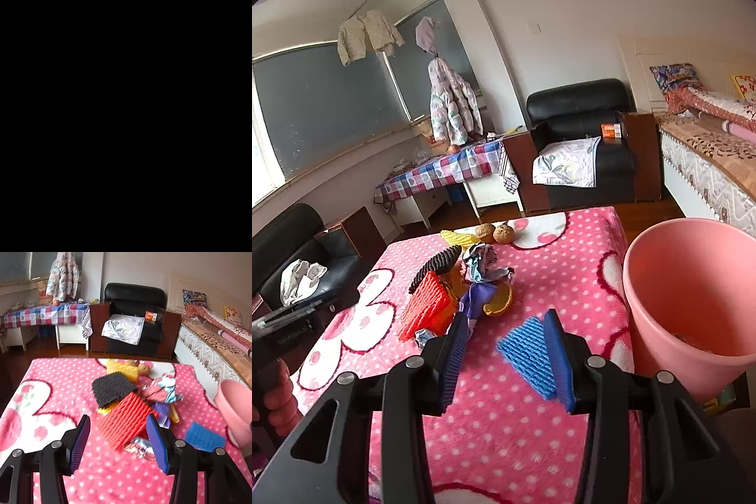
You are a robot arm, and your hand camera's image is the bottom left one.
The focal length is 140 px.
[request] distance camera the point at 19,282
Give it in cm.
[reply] It's roughly 122.7 cm from the lens.
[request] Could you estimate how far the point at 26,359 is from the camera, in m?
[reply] Depth: 1.279 m.
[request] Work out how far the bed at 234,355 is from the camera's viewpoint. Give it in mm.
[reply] Around 662 mm.
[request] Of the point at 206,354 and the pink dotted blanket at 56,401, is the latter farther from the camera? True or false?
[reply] false
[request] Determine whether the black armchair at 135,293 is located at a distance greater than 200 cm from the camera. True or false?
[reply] false
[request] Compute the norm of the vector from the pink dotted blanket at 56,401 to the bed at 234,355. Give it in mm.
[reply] Just about 922 mm.
